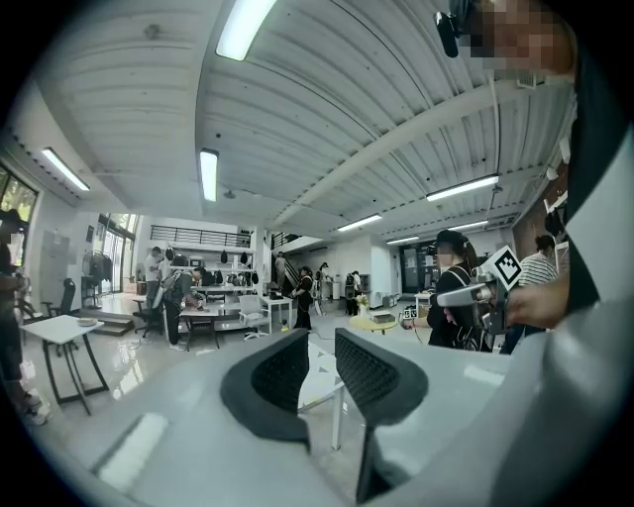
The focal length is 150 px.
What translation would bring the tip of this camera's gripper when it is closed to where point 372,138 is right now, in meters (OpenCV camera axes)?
(0.654, -1.510, 1.385)

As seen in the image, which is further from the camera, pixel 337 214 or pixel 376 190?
pixel 337 214

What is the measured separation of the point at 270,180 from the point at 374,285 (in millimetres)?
4594

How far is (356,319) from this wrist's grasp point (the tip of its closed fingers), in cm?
194.4

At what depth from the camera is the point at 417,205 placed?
10.292 feet

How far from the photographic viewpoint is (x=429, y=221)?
4080 mm

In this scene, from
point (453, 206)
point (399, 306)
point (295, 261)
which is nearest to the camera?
point (453, 206)

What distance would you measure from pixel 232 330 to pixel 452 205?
20.076ft

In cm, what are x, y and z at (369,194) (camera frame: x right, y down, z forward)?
(105.1, -127.9, 286.2)

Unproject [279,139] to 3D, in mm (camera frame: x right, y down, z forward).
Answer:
(-476, -1434, 1517)

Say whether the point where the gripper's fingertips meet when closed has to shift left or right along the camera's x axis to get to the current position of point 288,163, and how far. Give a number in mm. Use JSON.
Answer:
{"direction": "left", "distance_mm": 456}

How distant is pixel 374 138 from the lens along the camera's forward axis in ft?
4.869

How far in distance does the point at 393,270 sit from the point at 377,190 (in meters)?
3.901

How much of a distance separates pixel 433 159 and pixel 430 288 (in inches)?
127.59

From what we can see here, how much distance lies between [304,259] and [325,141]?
5423 millimetres

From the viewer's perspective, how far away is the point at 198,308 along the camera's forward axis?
2192mm

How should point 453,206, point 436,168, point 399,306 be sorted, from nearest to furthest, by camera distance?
point 436,168, point 453,206, point 399,306

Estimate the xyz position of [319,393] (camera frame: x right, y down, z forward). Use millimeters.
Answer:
(2, 610, 526)

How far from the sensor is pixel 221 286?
9.712 ft

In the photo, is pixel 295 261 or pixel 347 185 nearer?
pixel 347 185

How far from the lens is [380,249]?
5.430 metres

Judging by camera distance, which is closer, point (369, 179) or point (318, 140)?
point (318, 140)

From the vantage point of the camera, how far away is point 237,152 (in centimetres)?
163.4

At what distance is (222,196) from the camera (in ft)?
8.926

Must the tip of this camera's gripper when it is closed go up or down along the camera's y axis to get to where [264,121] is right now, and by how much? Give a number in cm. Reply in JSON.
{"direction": "up", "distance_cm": 152.5}

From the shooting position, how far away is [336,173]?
6.843ft

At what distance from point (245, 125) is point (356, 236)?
16.029ft
